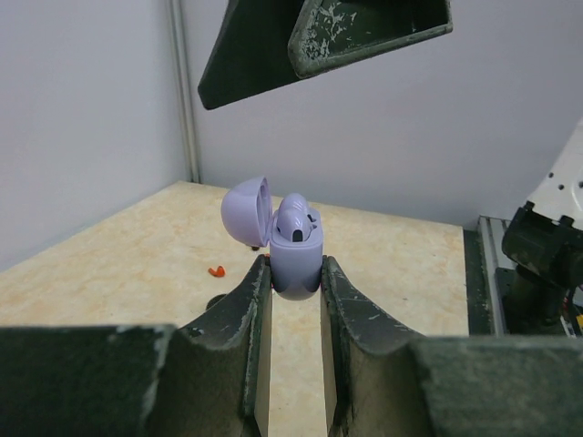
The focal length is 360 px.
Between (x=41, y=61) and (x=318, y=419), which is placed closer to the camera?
(x=318, y=419)

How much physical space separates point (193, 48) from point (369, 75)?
430mm

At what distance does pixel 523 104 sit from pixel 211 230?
25.09 inches

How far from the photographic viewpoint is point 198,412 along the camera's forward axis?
1.77 inches

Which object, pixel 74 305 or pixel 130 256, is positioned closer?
pixel 74 305

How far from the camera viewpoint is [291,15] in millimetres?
211

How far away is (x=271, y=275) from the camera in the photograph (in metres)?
0.13

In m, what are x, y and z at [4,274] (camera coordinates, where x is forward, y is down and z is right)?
(0.565, 0.089, -0.469)

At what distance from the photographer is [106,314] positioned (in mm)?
484

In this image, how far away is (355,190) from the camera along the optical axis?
2.765 ft

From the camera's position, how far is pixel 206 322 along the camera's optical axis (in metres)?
0.08

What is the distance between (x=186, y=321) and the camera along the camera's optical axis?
474 mm

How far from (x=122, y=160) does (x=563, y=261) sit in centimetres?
79.6

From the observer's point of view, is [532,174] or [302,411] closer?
[302,411]

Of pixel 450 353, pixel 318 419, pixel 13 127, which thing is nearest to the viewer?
pixel 450 353

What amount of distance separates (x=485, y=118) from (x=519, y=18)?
6.74 inches

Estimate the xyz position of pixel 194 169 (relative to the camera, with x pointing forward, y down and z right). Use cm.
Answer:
(97.7, -13.6, -27.9)

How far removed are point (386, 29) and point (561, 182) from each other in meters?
0.37

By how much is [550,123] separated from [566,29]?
0.15 m

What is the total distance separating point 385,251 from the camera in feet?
2.10

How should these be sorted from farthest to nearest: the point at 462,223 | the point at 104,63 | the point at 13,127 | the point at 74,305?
the point at 462,223
the point at 104,63
the point at 13,127
the point at 74,305

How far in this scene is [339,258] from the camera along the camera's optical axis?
2.030 ft

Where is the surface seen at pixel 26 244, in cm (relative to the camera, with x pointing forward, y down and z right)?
(61.3, 4.4, -46.9)
